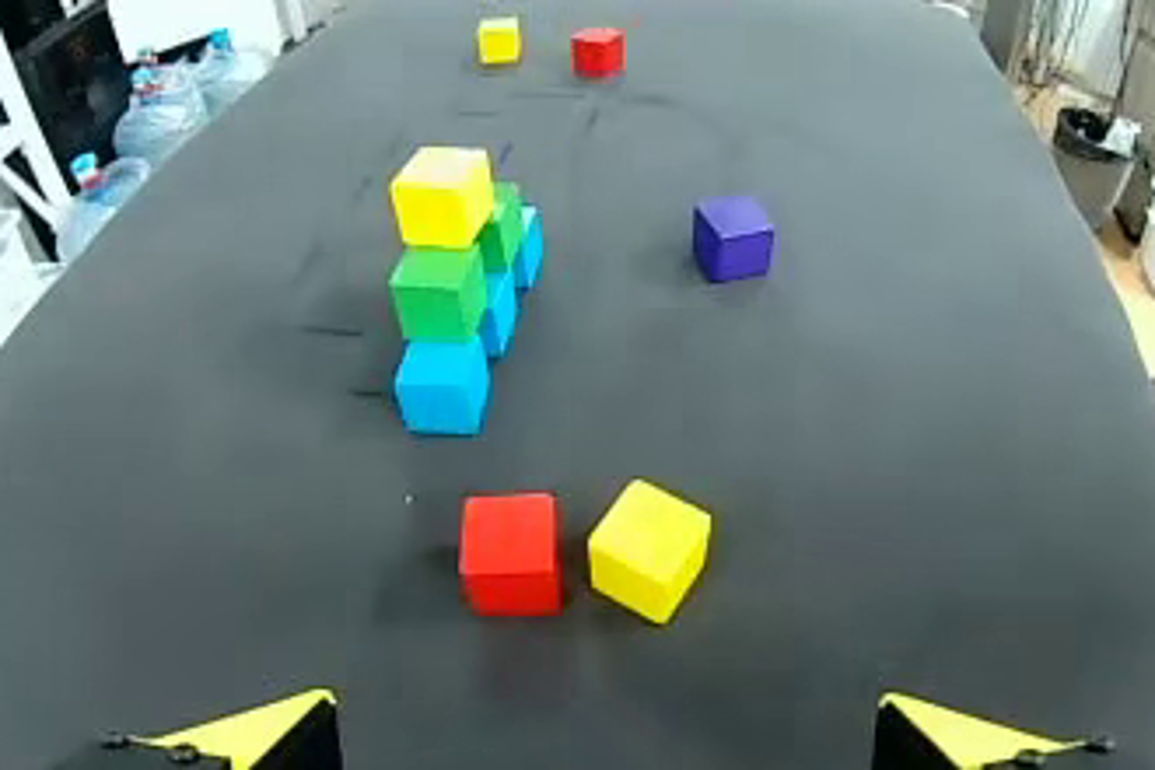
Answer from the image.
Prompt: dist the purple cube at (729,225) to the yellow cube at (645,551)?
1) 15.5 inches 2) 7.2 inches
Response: 2

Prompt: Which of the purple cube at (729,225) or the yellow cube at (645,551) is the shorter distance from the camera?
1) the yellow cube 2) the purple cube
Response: 1

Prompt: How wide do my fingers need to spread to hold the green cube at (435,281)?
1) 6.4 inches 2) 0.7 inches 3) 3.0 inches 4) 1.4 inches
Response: 4

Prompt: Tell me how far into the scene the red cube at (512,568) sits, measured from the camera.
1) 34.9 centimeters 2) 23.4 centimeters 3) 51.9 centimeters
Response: 2

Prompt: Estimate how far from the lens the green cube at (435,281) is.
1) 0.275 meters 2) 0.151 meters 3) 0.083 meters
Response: 1

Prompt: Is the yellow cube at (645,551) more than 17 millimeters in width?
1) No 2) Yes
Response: 2

